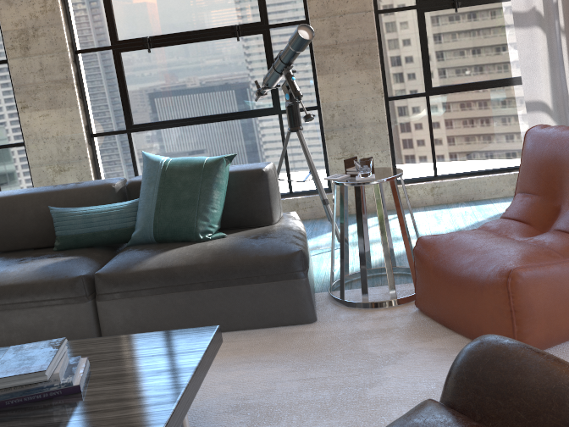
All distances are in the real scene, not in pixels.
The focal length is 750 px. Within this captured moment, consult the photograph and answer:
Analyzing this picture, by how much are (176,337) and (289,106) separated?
7.77 feet

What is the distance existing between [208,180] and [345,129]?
184cm

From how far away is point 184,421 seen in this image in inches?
95.1

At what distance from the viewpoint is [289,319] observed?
140 inches

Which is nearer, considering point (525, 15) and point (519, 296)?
point (519, 296)

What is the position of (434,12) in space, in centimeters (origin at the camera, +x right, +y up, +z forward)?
(107, 143, 523)

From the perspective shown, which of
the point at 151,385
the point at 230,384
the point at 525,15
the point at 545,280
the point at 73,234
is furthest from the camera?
the point at 525,15

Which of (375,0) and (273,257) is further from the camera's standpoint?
(375,0)

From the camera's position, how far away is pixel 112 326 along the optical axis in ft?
12.0

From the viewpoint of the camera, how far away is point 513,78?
5.26 meters

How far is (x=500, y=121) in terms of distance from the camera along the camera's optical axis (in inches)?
211

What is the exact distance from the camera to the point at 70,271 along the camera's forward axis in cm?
373

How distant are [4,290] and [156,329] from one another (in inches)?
29.9

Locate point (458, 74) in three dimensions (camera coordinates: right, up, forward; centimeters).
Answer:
(126, 100, 531)

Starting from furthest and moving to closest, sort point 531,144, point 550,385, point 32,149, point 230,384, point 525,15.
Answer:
point 32,149 → point 525,15 → point 531,144 → point 230,384 → point 550,385

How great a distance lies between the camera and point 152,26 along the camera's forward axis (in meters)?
5.50

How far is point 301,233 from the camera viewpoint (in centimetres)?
391

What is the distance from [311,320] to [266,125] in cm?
235

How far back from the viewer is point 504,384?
5.48 ft

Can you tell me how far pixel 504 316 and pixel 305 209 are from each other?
2.87 metres

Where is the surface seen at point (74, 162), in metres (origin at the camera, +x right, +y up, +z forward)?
(-1.57, 0.39, 5.75)

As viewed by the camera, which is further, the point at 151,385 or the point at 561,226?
the point at 561,226

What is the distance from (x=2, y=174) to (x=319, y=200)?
2452 mm
